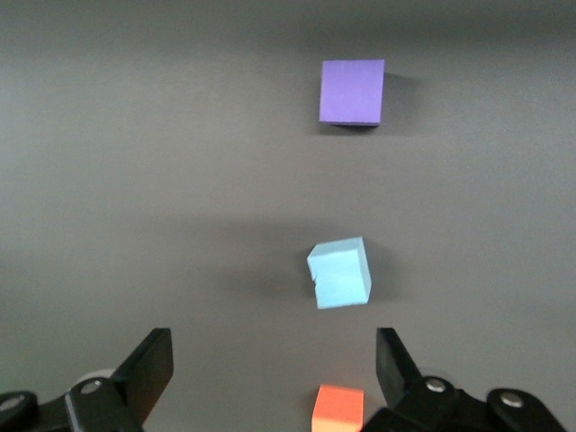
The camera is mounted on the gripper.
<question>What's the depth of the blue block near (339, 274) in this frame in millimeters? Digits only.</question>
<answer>376</answer>
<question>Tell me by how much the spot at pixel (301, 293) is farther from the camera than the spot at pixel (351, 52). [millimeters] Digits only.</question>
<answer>71</answer>
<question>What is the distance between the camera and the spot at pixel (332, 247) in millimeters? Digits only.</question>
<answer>409</answer>
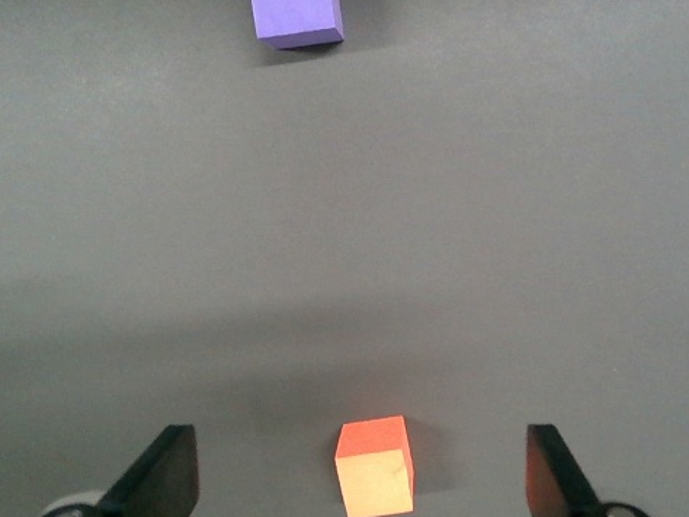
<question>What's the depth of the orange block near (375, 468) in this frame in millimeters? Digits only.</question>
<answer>498</answer>
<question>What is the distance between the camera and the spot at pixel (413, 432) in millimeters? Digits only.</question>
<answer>550</answer>
